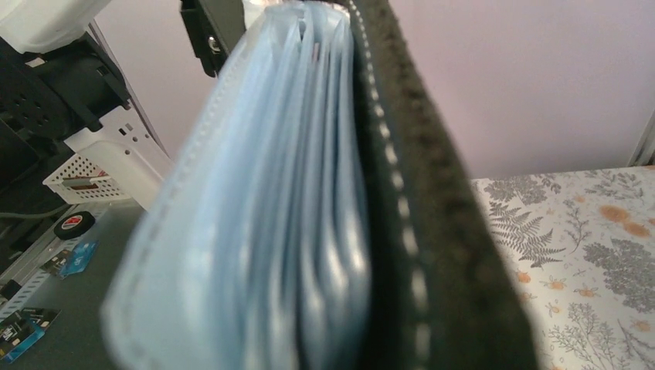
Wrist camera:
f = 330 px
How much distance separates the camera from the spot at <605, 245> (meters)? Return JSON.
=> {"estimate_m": 0.510}
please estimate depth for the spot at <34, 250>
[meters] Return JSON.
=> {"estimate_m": 0.731}
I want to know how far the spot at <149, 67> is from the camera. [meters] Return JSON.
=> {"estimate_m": 0.641}
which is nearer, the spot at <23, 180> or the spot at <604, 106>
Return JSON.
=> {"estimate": "spot at <604, 106>"}
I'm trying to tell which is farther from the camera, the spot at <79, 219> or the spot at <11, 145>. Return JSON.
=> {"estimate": "spot at <11, 145>"}
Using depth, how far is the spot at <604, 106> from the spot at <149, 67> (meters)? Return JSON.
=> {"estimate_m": 0.865}
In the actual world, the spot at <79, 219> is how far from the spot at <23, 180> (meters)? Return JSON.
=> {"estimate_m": 1.498}
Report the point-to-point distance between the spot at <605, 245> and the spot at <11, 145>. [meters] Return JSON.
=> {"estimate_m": 2.460}
